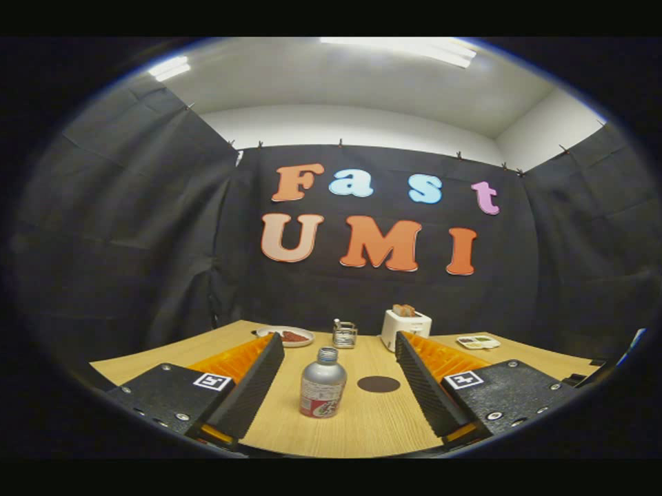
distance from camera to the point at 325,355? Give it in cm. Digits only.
30.5
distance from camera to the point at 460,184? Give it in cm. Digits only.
101.8
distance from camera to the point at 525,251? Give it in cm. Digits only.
87.4
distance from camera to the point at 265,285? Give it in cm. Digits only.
107.5
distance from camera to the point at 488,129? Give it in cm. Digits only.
133.6
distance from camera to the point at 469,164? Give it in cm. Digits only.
102.7
